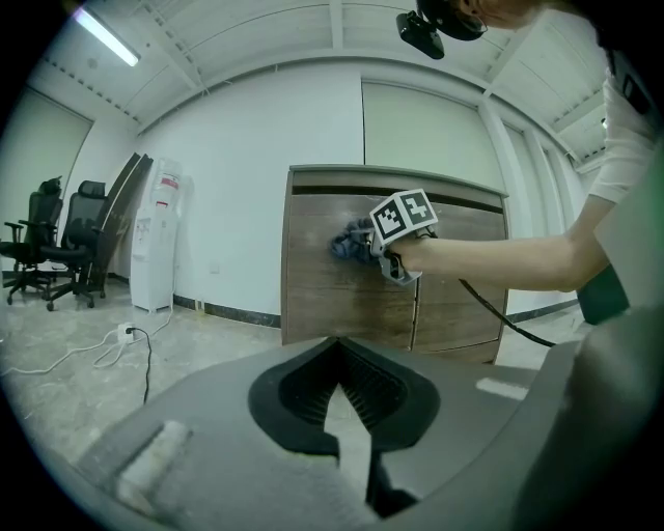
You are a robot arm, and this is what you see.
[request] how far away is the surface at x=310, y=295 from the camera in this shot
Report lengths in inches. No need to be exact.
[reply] about 16 inches
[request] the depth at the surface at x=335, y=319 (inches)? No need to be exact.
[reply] about 16 inches
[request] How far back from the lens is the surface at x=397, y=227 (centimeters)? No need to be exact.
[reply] about 23 centimeters
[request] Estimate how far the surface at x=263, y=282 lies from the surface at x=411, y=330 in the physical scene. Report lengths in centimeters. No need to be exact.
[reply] about 90 centimeters
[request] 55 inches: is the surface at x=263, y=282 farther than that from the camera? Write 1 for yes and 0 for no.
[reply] 0
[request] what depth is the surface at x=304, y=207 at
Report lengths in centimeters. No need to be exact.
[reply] about 42 centimeters
